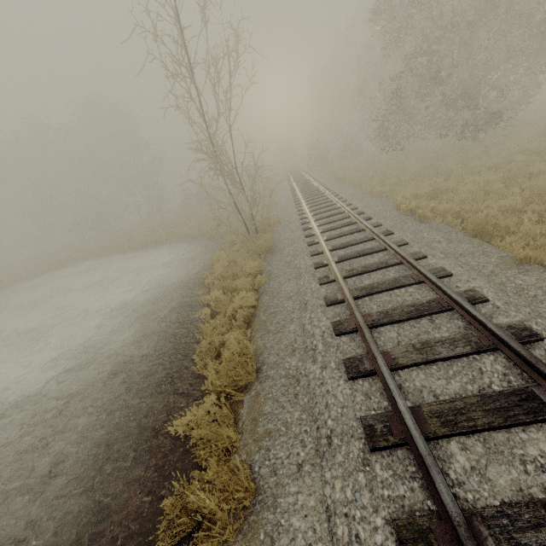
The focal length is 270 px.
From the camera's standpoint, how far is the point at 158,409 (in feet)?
18.0

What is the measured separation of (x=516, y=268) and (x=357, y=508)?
5.18 metres

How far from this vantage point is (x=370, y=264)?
21.8ft

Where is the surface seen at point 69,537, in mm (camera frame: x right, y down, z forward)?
(-2823, 3675, 3787)

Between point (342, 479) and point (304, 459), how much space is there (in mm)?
527

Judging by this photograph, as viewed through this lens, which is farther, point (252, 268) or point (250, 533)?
point (252, 268)

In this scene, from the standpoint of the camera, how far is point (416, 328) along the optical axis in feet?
14.2

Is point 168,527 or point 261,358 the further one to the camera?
point 261,358

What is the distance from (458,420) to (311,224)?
9120mm

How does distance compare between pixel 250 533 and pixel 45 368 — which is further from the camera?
pixel 45 368

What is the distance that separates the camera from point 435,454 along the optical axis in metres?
2.71

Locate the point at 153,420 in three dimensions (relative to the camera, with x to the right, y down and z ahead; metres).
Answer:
(-2.31, 2.84, 5.27)

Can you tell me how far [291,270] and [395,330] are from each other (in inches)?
167

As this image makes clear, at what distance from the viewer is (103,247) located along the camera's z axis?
27984 mm

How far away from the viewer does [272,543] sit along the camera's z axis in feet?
8.52

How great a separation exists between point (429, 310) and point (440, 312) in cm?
16

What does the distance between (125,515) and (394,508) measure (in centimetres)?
366

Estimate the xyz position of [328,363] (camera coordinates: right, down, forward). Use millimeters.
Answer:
(857, 1402, 4254)

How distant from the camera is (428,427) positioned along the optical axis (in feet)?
9.47

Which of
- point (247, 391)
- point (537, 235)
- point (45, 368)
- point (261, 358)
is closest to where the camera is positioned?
point (247, 391)

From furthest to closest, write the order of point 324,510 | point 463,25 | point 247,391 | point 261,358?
1. point 463,25
2. point 261,358
3. point 247,391
4. point 324,510
